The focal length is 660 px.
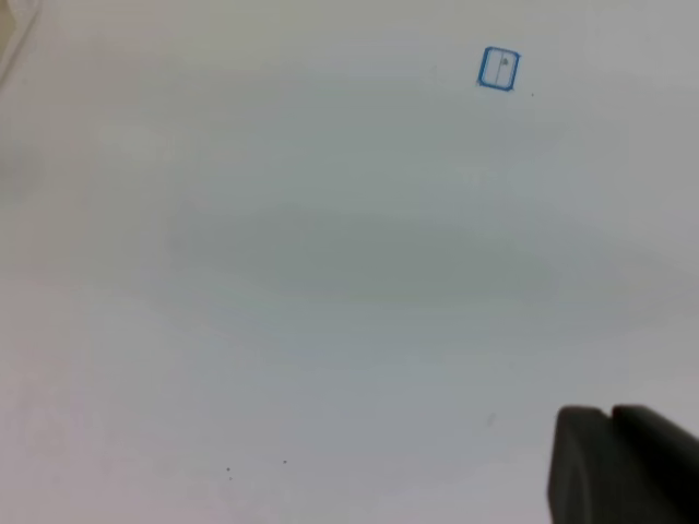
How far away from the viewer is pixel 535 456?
1.252 ft

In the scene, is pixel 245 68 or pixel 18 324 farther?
pixel 245 68

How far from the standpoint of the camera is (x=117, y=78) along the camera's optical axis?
0.464 meters

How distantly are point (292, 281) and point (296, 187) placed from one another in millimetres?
69

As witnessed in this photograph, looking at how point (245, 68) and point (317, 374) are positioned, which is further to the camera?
point (245, 68)

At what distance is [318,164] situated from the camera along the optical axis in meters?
0.451

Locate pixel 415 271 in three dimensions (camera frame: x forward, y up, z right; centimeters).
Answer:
(42.4, 0.6, 5.0)

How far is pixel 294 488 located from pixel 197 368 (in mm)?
87

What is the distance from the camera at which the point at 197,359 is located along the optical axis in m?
0.382

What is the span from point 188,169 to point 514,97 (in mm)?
245

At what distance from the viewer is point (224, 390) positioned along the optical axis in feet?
1.235

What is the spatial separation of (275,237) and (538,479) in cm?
21.2

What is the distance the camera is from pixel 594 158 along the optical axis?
478mm

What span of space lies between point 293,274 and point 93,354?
124 mm

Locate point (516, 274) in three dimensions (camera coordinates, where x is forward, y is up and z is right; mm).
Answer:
(431, 4, 116)

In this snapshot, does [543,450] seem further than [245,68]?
No

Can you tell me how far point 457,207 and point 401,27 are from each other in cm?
16.3

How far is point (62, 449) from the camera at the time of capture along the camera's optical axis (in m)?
0.353

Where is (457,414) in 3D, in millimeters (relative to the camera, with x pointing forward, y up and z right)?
(387, -77, 69)

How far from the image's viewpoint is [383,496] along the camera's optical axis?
14.26 inches

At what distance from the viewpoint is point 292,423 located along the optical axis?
14.68 inches
